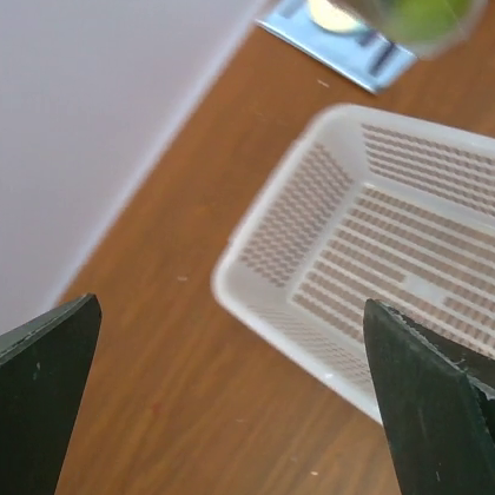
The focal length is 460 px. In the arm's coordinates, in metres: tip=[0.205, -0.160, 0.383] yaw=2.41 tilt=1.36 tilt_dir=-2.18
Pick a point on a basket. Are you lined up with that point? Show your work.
Basket: pixel (489, 238)
Going straight down, the gripper lands at: (425, 416)
Gap right in the image ~ 0.095 m
Gap up in the image ~ 0.173 m
Image right, in the arm's axes = (cos(yaw), sin(yaw)) = (cos(2.41), sin(2.41)) = (-0.744, 0.668)
Image up, in the arm's axes = (-sin(yaw), cos(yaw)) = (-0.668, -0.744)
Move = gap right * image right + gap up * image up = 0.095 * (-0.744, 0.668) + 0.173 * (-0.668, -0.744) = (-0.186, -0.065) m
Target = tip + move = (0.205, -0.160) + (-0.186, -0.065) = (0.019, -0.225) m
Length of the move = sqrt((-0.186)**2 + (-0.065)**2) = 0.197 m
Lined up (within 0.02 m)? 0.197 >= 0.02, so no
